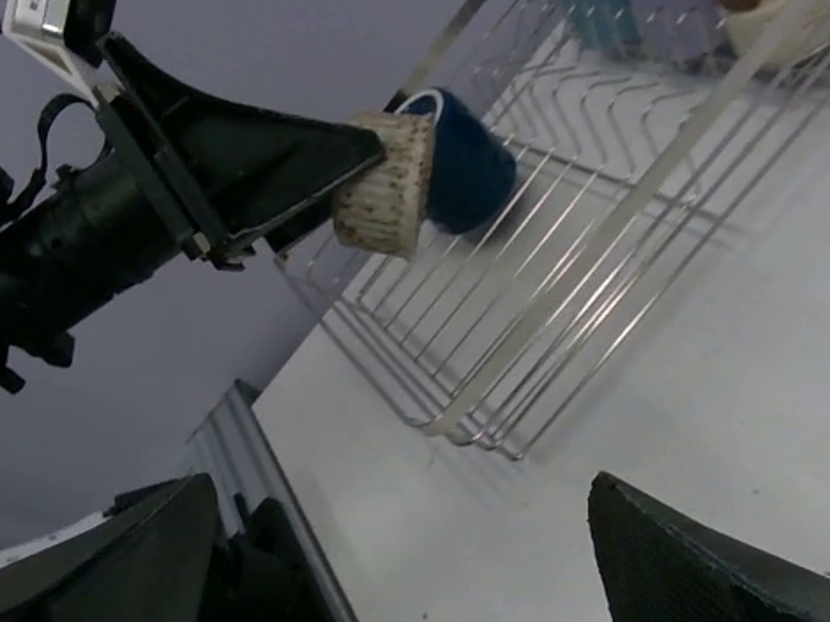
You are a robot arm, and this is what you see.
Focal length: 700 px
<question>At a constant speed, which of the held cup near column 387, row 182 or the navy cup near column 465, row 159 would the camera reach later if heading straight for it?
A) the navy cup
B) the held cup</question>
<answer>A</answer>
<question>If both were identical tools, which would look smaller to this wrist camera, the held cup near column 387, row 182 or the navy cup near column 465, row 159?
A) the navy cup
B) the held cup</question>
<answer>A</answer>
